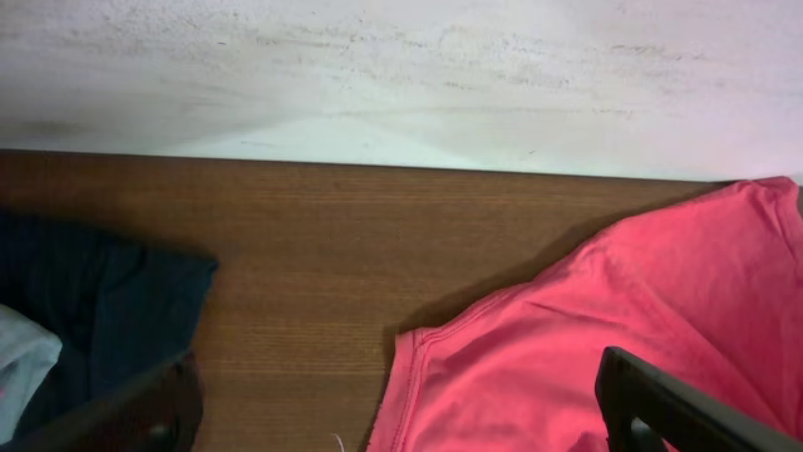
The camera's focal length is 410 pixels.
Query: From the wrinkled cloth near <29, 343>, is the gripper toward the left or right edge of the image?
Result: right
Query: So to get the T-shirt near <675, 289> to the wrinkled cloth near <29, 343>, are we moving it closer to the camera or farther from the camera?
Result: closer
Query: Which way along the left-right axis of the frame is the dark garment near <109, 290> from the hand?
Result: left
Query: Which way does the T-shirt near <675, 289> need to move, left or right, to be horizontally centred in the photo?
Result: left
